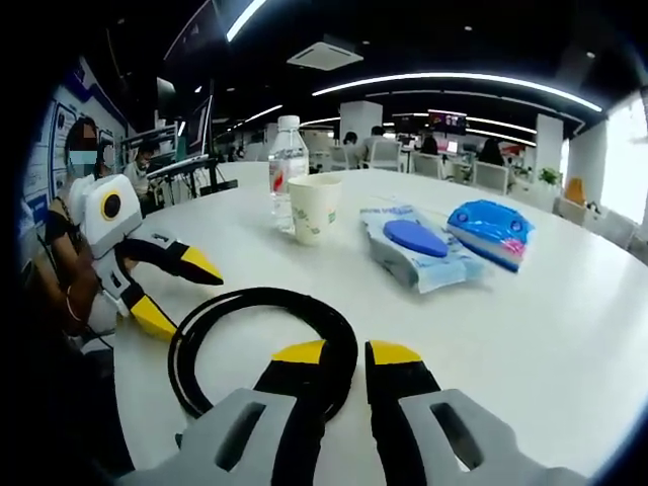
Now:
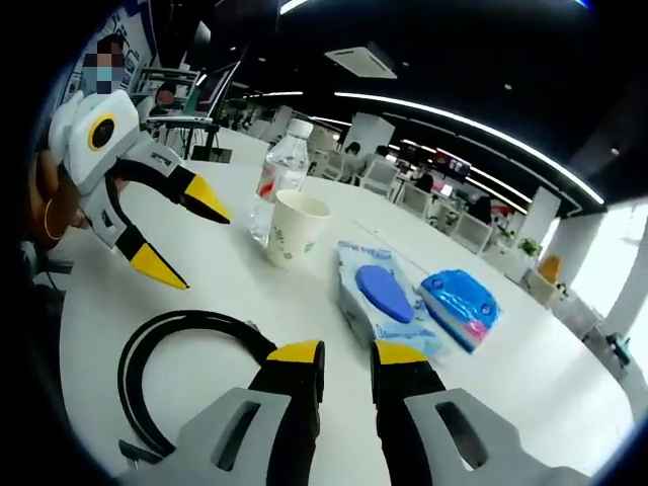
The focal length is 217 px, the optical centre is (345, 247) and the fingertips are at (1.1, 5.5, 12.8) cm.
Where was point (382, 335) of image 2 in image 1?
[420, 267]
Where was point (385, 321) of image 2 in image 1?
[422, 257]
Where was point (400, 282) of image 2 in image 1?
[428, 227]
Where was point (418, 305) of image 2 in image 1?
[451, 241]
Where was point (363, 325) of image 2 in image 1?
[402, 266]
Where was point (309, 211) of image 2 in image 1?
[320, 182]
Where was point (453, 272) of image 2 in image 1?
[474, 203]
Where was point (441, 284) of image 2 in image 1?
[466, 216]
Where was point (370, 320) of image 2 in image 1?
[407, 258]
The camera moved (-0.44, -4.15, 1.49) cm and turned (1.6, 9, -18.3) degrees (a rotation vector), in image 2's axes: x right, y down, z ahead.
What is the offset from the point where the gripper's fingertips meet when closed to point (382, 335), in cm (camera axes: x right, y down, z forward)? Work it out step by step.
Same point in image 1: (420, 267)
Lens distortion: too large to triangulate
Estimated depth ≈ 18.4 cm
Right of the camera ≈ 3.4 cm
Down from the camera ≈ 8.1 cm
Offset = (right, down, depth) − fingertips = (3.4, 8.1, 18.4) − (1.1, 5.5, 12.8) = (2.3, 2.6, 5.6) cm
Would the fingertips close on that exact spot? no
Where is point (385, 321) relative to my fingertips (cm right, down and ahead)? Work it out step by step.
Same point in image 1: (422, 257)
Lens distortion: too large to triangulate
Estimated depth ≈ 21.3 cm
Right of the camera ≈ 4.2 cm
Down from the camera ≈ 7.8 cm
Offset = (right, down, depth) − fingertips = (4.2, 7.8, 21.3) − (1.1, 5.5, 12.8) = (3.1, 2.3, 8.5) cm
Would the fingertips close on that exact spot? no
